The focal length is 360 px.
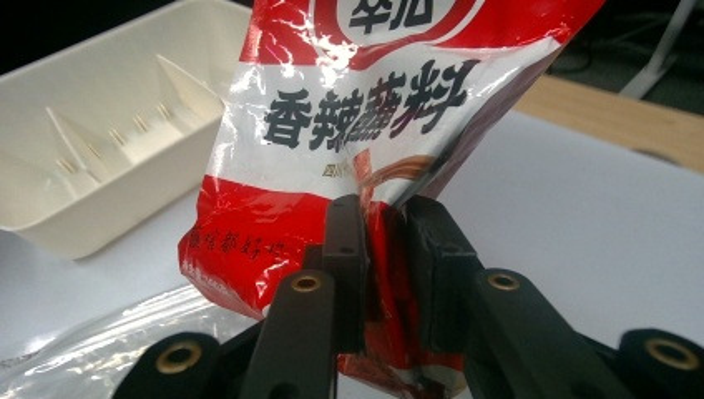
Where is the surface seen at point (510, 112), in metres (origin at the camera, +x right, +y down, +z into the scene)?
(0.133, -0.073, 0.301)

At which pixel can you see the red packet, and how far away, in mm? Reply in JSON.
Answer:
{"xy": [374, 107], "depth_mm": 124}

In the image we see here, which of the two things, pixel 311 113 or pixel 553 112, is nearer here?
pixel 311 113

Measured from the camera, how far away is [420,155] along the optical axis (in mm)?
93

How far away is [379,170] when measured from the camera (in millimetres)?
100

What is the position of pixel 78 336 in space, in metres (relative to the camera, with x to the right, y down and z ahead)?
(-0.170, 0.086, 0.224)

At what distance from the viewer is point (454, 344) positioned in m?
0.078

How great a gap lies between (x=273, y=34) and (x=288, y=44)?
1.1 cm

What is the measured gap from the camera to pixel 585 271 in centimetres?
20.0

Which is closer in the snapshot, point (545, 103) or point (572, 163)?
point (572, 163)

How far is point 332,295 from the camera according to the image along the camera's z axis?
0.212 ft

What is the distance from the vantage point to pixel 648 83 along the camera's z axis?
1.237 metres

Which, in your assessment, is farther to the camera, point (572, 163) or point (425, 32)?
point (572, 163)

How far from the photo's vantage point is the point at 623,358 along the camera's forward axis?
0.054 metres

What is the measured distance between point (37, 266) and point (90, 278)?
0.053 m

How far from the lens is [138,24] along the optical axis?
331mm

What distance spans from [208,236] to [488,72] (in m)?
0.116

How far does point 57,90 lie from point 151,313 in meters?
0.224
